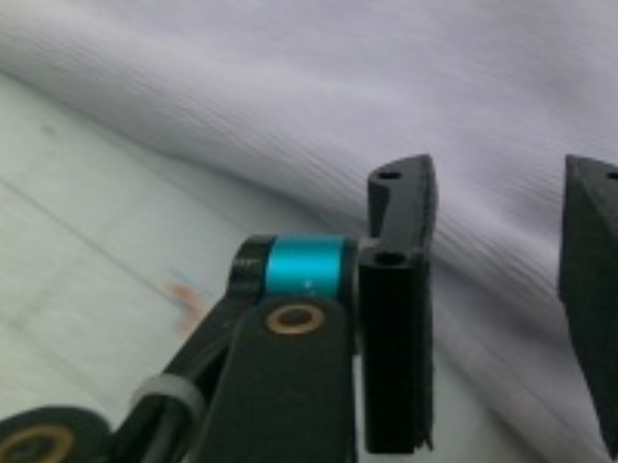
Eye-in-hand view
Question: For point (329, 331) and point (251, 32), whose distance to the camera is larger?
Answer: point (251, 32)

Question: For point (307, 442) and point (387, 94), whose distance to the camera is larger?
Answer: point (387, 94)

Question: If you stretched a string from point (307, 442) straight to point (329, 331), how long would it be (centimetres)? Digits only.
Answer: 1.6

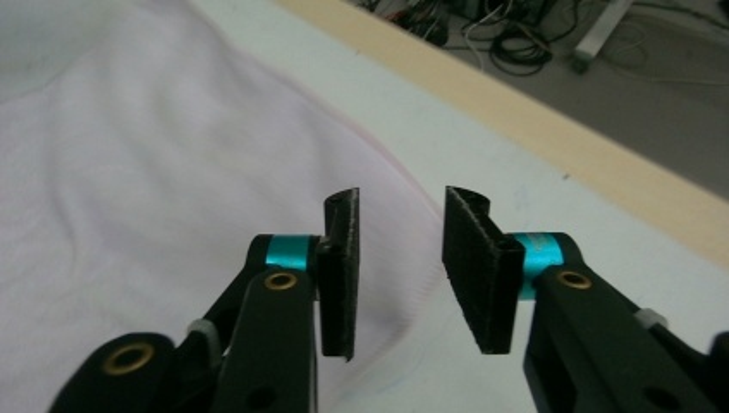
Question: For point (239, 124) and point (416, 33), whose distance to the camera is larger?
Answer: point (416, 33)

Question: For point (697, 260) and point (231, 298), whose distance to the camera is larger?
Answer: point (697, 260)

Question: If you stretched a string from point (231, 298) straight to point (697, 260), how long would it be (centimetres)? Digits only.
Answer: 27.4

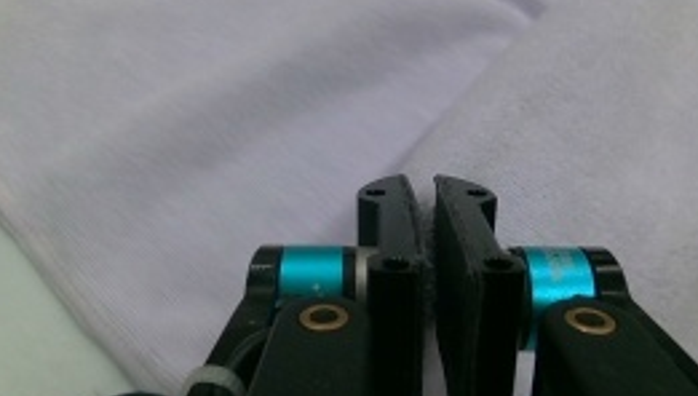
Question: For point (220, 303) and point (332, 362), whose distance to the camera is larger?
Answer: point (220, 303)

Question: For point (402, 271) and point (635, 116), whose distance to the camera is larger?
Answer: point (635, 116)

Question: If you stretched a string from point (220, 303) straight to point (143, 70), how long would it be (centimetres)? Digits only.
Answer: 9.6

